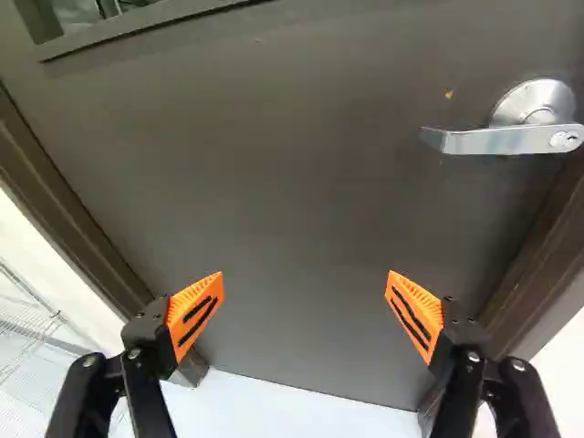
Seen from the camera, the handle @ <512, 139> lies at a depth of 8.1 in.
The actual distance between the handle @ <512, 139> and pixel <62, 178> is close to 29.4 in.
The nearer to the camera, of pixel <62, 178> and pixel <186, 140>, is pixel <186, 140>.
